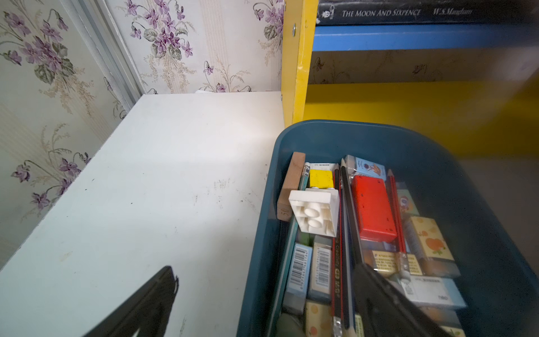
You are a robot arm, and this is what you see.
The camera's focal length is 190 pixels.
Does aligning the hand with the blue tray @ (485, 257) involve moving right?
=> Yes
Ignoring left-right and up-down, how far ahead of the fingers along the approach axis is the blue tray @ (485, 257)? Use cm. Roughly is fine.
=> 3 cm
